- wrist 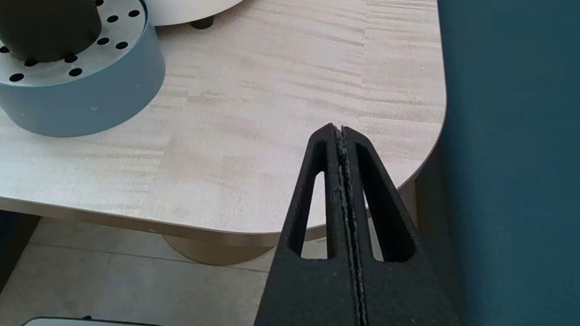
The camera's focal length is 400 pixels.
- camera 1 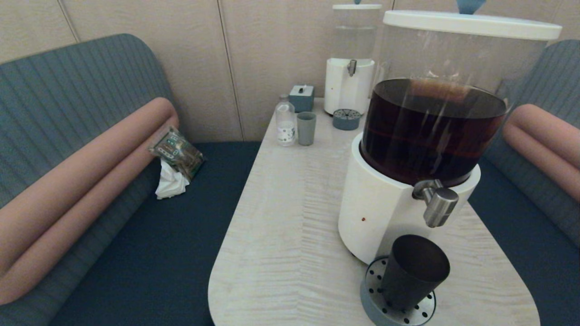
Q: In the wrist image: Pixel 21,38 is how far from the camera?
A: 238mm
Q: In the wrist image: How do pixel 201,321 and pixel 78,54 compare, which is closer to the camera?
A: pixel 78,54
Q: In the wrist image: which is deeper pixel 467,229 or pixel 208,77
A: pixel 467,229
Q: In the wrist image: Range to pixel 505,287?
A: 532mm
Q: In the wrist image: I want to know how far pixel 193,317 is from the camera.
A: 958mm
